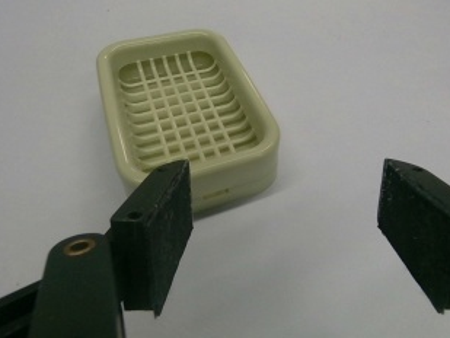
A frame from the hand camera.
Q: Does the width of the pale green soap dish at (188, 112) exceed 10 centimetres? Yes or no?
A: No
